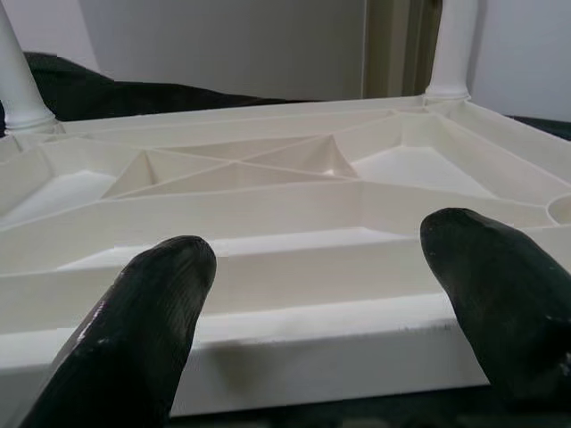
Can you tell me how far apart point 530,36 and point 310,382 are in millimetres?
394

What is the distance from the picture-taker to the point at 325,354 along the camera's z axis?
11.1cm

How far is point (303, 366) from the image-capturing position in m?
0.111

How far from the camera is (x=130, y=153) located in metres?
0.281

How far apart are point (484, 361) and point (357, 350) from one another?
0.041m

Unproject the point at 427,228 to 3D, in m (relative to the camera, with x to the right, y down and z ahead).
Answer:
(0.040, 0.005, 0.102)

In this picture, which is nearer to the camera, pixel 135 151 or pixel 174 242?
pixel 174 242

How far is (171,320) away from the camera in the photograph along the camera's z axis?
0.237 ft

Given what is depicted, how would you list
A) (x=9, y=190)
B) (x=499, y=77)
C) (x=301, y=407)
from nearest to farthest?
(x=301, y=407) → (x=9, y=190) → (x=499, y=77)

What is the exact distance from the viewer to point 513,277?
0.065m

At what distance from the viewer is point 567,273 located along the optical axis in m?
0.067

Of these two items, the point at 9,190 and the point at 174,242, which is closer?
the point at 174,242

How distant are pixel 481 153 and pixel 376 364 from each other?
19.3 cm

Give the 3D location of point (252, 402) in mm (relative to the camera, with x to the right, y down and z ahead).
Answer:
(-11, 60, 111)

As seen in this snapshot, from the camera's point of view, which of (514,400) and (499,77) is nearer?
(514,400)

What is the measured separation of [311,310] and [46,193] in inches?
9.17

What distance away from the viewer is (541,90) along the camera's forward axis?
348 millimetres

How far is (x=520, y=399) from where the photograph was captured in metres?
0.067

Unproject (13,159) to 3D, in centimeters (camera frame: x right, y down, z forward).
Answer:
(-19.4, -3.6, 25.5)

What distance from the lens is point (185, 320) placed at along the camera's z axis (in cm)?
7.9

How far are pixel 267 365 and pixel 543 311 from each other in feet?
0.254

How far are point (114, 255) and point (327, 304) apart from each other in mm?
114

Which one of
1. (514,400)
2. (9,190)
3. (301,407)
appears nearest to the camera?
(514,400)
